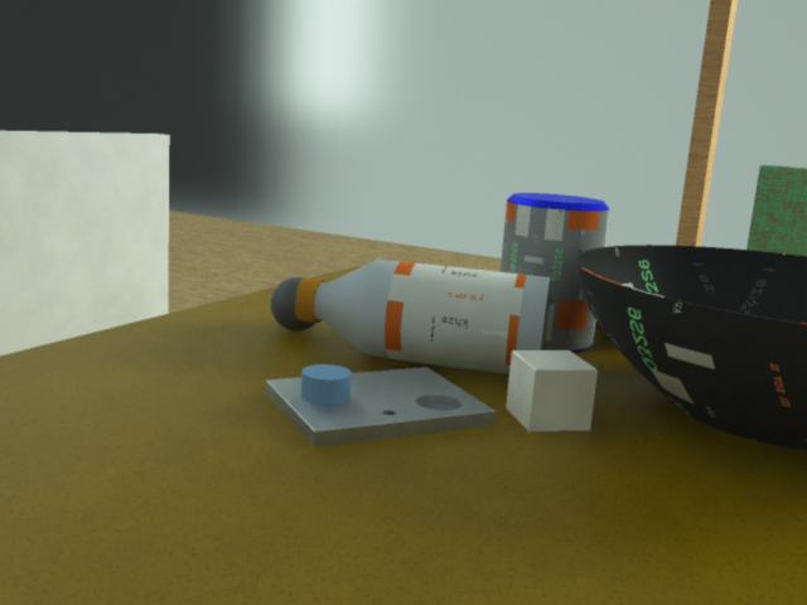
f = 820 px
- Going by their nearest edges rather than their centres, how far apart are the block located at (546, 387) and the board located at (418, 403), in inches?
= 0.6
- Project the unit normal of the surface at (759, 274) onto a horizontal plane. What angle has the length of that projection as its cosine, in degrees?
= 24
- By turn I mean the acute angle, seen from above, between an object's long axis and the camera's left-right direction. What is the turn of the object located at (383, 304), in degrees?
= 13
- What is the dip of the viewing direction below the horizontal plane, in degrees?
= 13
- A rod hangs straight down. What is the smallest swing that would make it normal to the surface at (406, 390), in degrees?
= 0
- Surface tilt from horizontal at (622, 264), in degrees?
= 69
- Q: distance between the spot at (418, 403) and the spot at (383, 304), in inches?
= 3.4
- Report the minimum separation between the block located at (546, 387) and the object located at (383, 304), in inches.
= 1.2
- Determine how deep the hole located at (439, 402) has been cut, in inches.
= 0.2
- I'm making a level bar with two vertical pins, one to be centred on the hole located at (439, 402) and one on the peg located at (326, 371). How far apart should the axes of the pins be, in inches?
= 2.4
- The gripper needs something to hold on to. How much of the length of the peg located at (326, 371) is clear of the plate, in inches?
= 0.5
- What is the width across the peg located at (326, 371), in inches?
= 1.1
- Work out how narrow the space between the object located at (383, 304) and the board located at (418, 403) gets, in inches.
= 0.5
